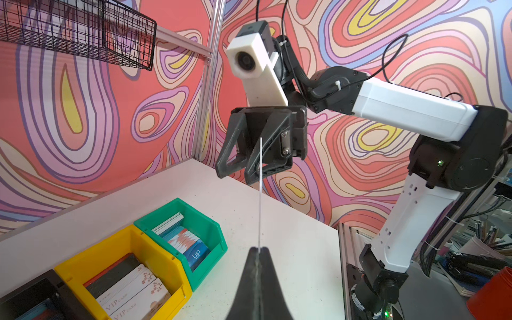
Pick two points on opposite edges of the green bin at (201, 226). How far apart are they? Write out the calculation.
Physical size ≈ 18.6 cm
Opposite edges: (161, 207), (213, 266)
Size in the image = √((213 - 161)² + (266 - 207)²) = 79 px
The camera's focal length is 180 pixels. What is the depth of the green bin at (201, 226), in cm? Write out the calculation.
Distance = focal length × physical size / size in the image = 180 × 18.6 / 79 = 42.4 cm
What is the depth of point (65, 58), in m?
0.386
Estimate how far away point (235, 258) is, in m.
0.469
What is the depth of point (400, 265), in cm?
38.6
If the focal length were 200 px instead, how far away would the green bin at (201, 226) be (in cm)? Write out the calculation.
Distance = focal length × physical size / size in the image = 200 × 18.6 / 79 = 47.1 cm
